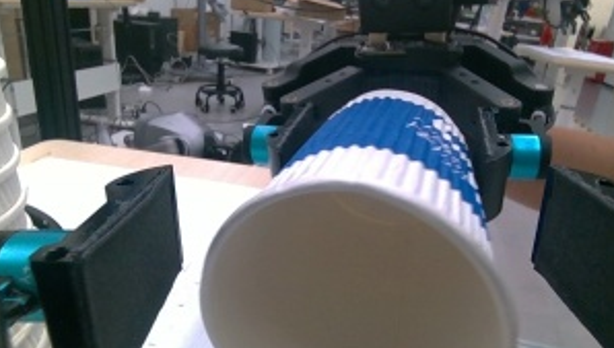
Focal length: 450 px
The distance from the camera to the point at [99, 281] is 7.0 cm.
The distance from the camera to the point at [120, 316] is 7.6 cm.
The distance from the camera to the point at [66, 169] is 54.4 cm.
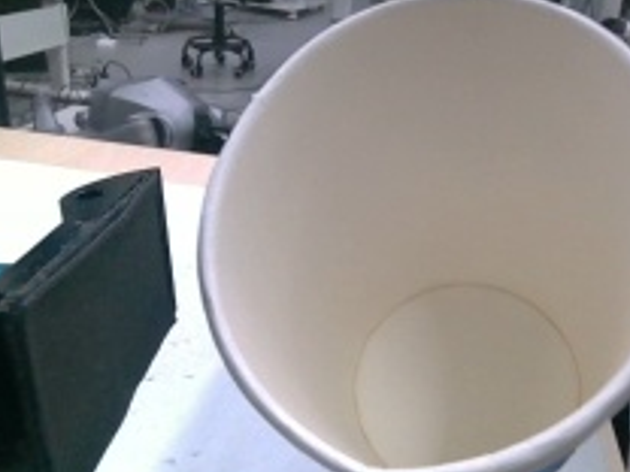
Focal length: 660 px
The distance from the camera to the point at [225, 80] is 311.4 cm.
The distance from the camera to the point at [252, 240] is 11.6 cm.
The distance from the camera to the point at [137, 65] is 313.3 cm.
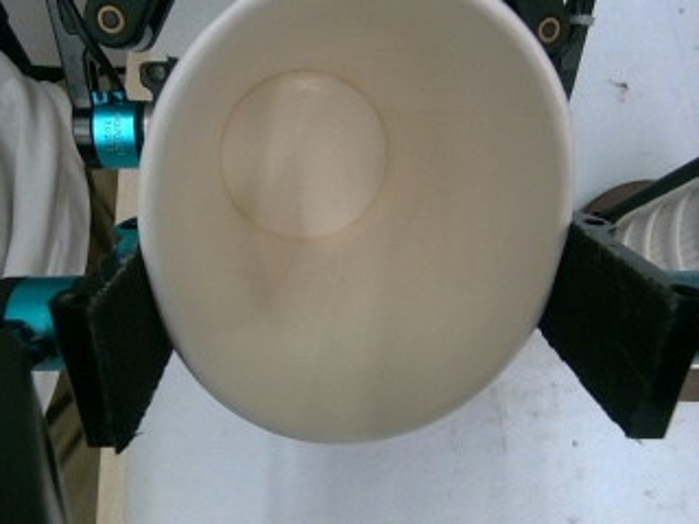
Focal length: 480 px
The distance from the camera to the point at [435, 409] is 9.6 cm.
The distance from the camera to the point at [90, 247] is 29.6 cm.
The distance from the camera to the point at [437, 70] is 9.5 cm.
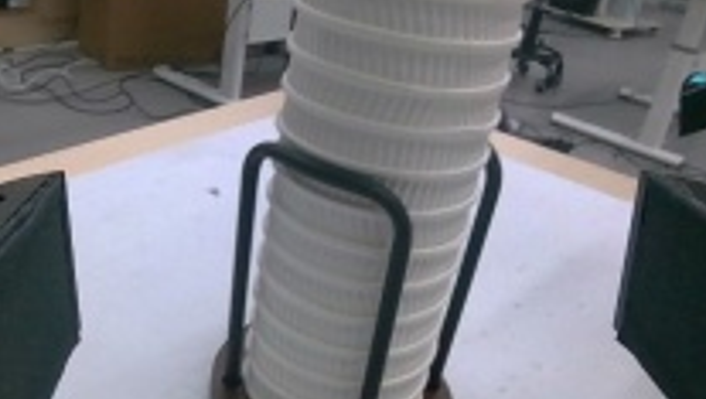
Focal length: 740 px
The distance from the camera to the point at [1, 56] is 258.2 cm.
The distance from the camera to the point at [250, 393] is 30.5 cm.
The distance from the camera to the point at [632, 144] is 276.1 cm.
